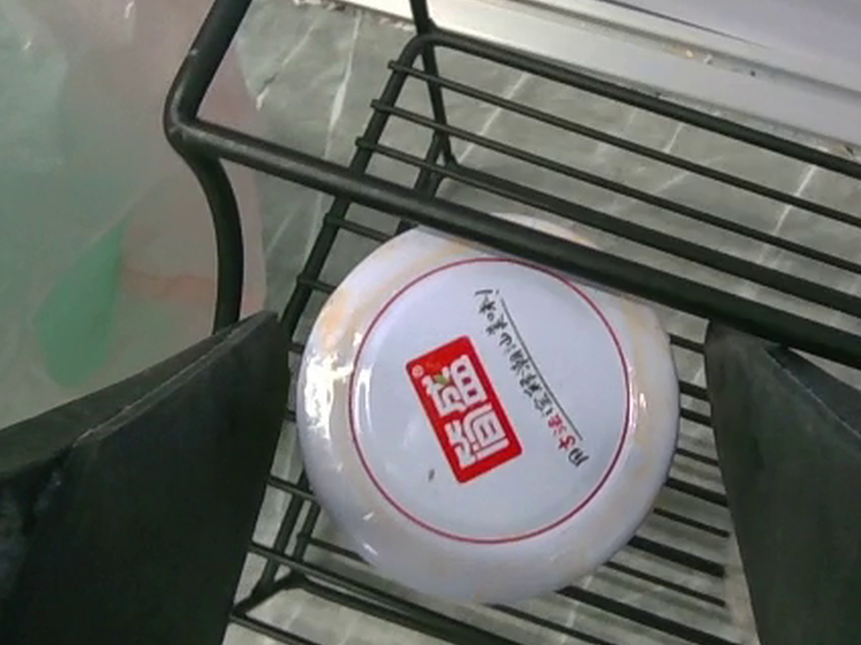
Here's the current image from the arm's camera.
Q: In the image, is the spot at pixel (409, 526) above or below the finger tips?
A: Below
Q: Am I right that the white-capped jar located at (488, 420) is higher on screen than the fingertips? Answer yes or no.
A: No
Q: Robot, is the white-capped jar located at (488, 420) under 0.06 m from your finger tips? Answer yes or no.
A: Yes
